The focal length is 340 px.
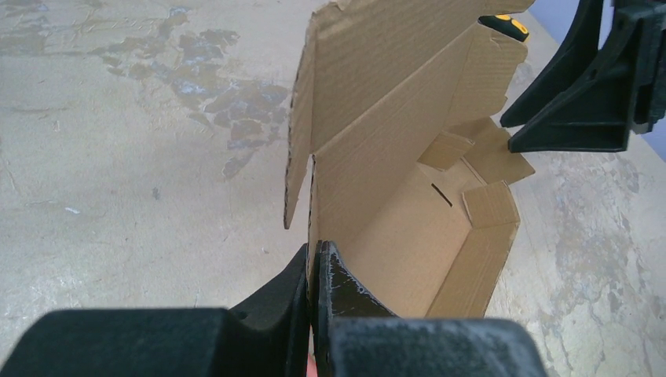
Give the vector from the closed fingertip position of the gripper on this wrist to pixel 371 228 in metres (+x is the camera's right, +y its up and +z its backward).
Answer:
(0.036, -0.007, -0.133)

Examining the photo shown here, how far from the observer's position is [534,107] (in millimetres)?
311

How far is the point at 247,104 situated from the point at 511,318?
0.312 m

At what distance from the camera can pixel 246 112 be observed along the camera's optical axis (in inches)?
12.40

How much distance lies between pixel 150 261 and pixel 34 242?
2.84 inches

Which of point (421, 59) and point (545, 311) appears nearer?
point (421, 59)

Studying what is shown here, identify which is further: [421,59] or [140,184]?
[140,184]

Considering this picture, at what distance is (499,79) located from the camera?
249mm

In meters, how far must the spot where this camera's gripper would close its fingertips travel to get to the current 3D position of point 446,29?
0.127

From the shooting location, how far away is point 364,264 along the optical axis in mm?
265

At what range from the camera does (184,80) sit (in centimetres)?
31.1

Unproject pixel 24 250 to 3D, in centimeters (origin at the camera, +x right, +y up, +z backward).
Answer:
(-20.4, -3.9, -21.9)

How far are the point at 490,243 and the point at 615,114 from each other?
135mm

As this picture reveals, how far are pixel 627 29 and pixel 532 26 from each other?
1.322ft

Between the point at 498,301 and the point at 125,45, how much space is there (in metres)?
0.414

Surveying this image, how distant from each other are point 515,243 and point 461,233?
0.071 metres

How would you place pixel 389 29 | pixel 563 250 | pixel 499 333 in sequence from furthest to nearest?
1. pixel 563 250
2. pixel 389 29
3. pixel 499 333

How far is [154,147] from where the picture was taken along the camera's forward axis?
0.901ft

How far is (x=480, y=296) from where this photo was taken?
0.248 meters

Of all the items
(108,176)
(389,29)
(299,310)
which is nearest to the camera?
(299,310)

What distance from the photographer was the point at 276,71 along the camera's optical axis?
1.143 ft

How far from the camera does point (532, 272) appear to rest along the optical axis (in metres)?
0.332

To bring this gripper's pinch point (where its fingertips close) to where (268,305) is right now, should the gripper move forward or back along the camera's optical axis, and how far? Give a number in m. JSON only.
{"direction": "back", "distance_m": 0.066}

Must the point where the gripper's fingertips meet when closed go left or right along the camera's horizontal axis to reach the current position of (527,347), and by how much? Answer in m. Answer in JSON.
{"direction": "right", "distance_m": 0.026}

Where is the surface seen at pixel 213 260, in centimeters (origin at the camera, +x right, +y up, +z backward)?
(-9.2, -5.2, -25.0)

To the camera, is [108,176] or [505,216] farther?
[505,216]

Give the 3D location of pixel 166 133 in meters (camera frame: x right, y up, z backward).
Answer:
(-0.143, 0.048, -0.283)
